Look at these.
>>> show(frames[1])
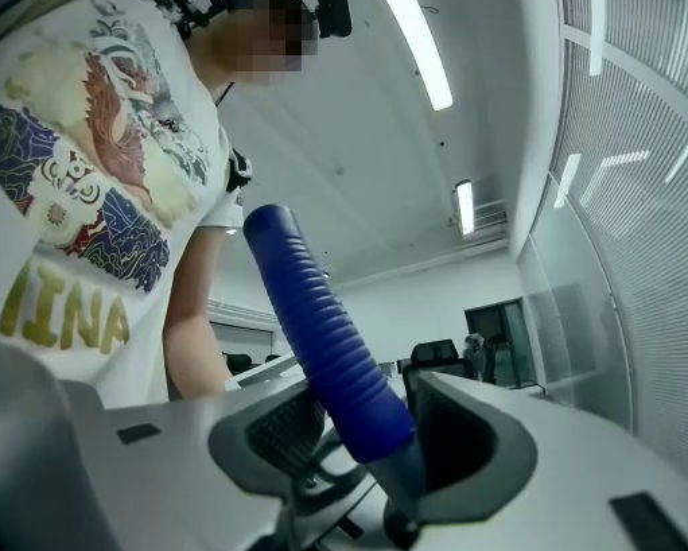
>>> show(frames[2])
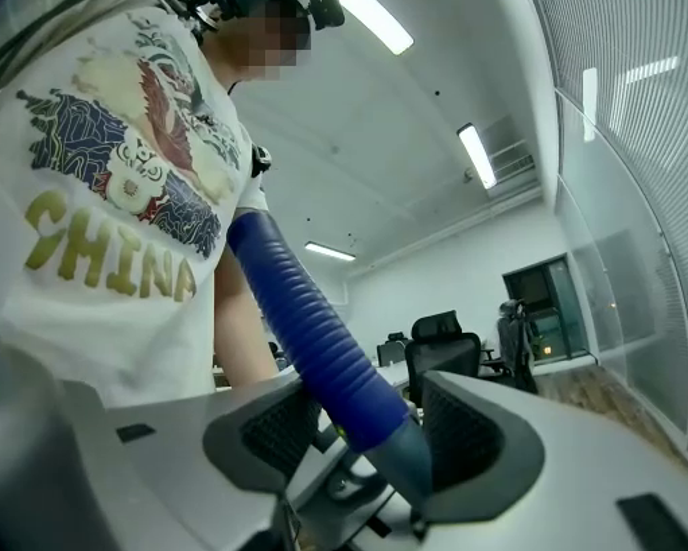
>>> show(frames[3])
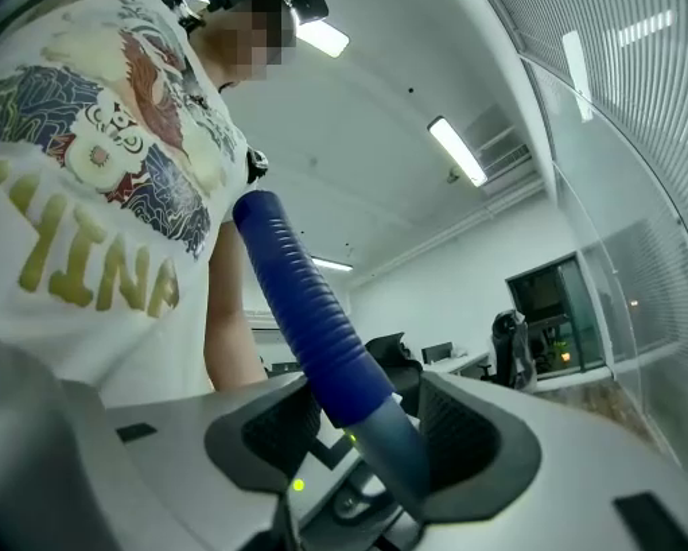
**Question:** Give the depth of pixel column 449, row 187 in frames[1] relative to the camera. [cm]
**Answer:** Approximately 316 centimetres.

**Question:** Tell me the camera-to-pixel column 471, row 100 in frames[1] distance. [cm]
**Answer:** Approximately 179 centimetres.

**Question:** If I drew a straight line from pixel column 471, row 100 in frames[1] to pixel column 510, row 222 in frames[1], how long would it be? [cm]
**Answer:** roughly 237 centimetres

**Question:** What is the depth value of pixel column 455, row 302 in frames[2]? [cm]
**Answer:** Pixel column 455, row 302 in frames[2] sits about 375 centimetres away.

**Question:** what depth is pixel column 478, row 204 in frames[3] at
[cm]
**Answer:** It's roughly 331 centimetres from the lens.

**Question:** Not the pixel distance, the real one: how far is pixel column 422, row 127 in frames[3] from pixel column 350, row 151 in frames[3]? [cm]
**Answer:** Roughly 110 centimetres.

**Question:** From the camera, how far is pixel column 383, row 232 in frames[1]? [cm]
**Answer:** Maybe 439 centimetres.

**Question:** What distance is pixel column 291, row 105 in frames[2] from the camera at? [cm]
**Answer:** Close to 210 centimetres.

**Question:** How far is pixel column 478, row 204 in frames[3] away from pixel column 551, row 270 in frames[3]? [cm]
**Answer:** Looks like 182 centimetres.

